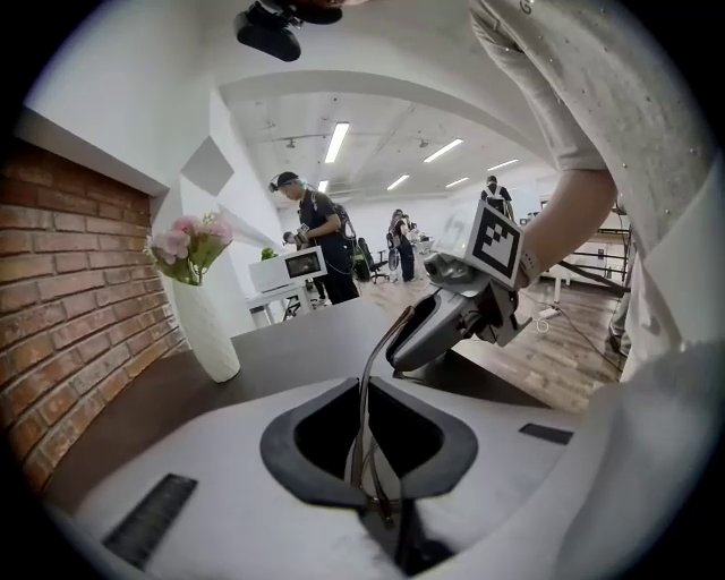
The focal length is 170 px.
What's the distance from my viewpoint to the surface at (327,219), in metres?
1.340 metres
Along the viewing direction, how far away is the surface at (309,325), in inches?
17.2 inches
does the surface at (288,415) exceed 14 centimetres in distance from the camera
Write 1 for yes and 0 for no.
0
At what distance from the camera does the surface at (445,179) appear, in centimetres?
469.3 centimetres
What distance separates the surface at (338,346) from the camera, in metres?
0.312 metres
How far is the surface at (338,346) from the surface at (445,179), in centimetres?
638.2 centimetres
